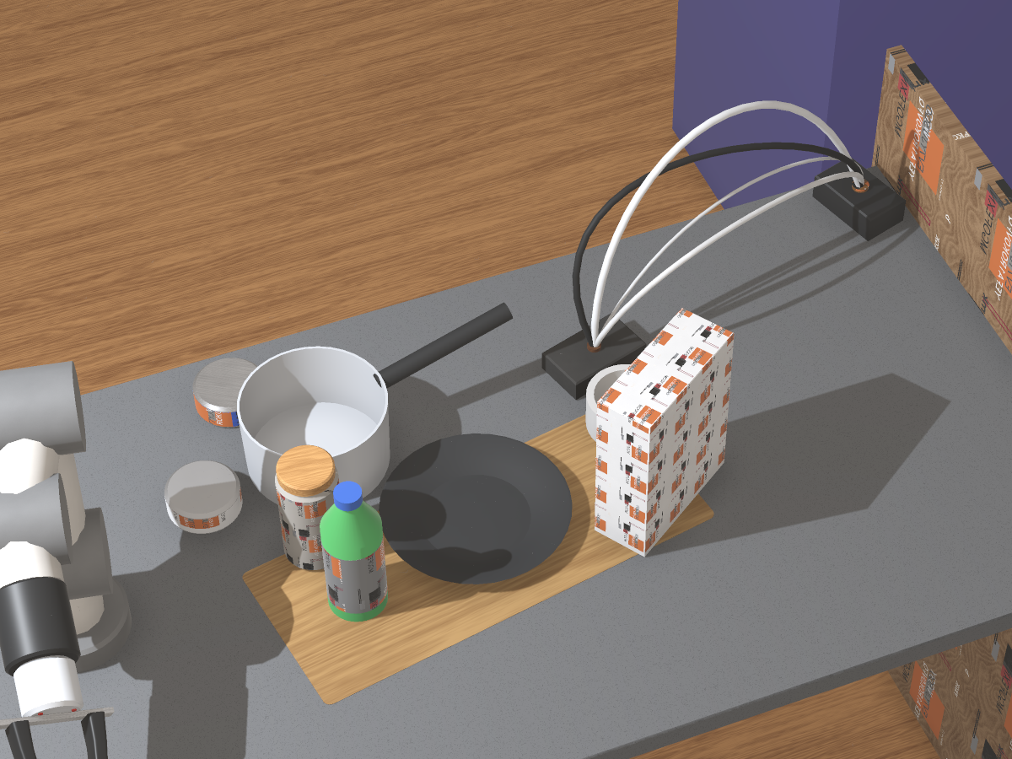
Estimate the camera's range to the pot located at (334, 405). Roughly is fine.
2.9 metres
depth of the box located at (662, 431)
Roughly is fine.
2.6 metres
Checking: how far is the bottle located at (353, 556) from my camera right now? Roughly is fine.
2.6 metres
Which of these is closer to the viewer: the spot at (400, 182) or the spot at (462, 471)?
The spot at (462, 471)
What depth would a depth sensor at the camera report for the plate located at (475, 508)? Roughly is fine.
2.8 metres
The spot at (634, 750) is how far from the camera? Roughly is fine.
2.6 metres
